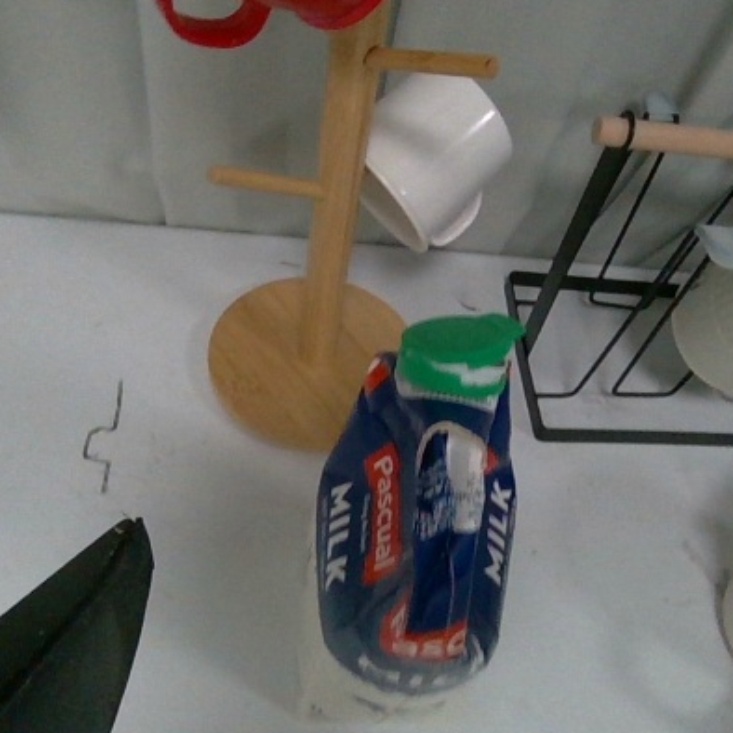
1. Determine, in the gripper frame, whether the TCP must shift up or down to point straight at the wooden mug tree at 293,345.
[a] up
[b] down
b
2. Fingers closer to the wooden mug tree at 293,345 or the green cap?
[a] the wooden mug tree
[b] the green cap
b
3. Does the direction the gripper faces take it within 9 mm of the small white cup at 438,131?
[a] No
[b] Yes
a
